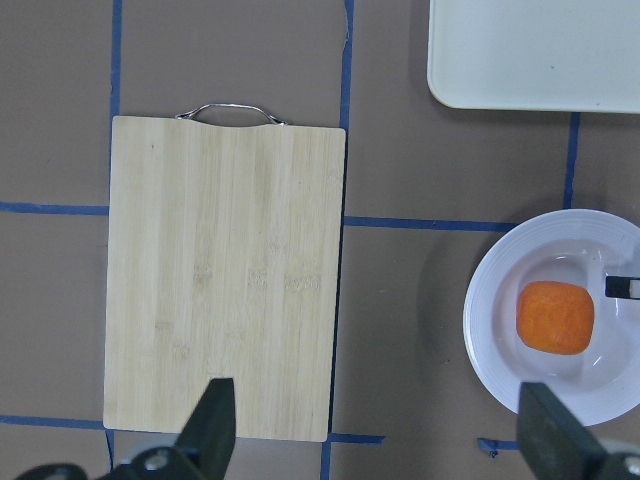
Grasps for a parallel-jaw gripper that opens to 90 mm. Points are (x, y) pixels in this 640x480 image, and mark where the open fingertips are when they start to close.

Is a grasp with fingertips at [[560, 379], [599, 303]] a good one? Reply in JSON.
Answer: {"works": false, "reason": "slips"}

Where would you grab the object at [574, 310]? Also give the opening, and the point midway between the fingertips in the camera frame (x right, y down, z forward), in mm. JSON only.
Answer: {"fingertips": [[543, 274], [557, 357]], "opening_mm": 84, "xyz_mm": [226, 74, 460]}

